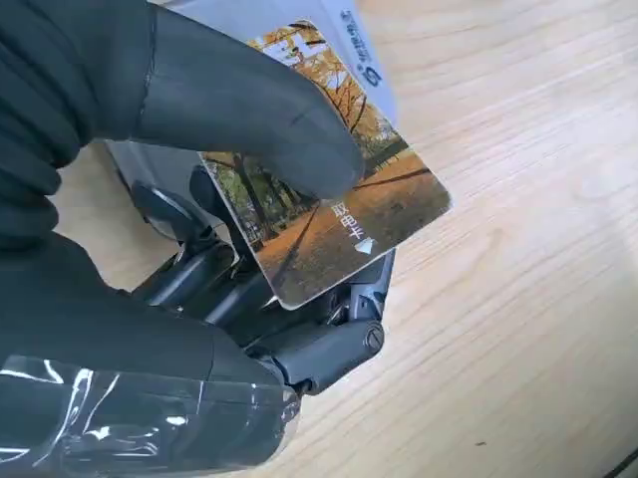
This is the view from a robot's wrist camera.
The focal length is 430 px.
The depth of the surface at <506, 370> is 0.271 m.
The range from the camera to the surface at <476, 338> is 0.260 m.
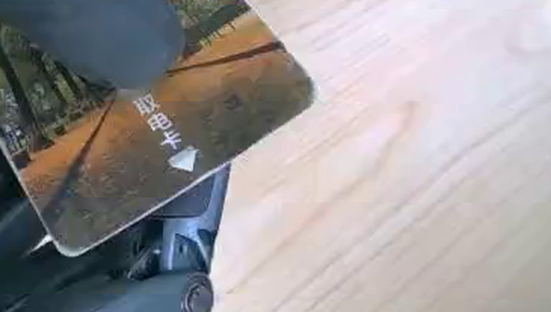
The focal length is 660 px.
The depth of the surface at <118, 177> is 0.118 m.
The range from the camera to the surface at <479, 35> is 0.324 m.
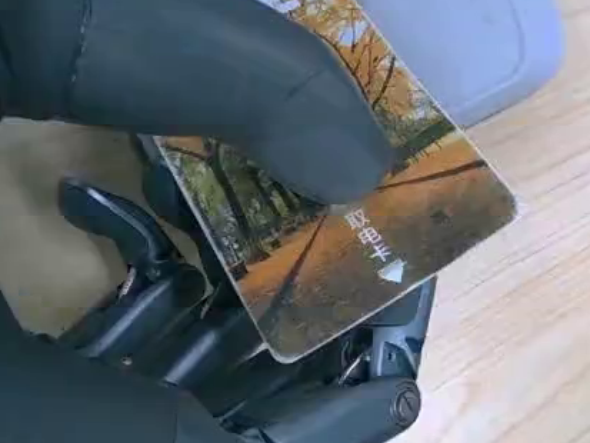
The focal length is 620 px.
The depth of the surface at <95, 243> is 0.175 m.
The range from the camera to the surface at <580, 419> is 0.197 m.
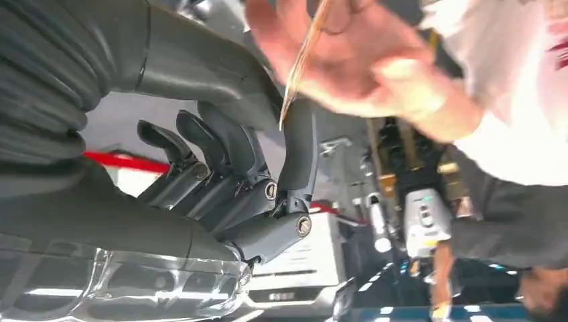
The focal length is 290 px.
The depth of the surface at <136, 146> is 2.497 m.
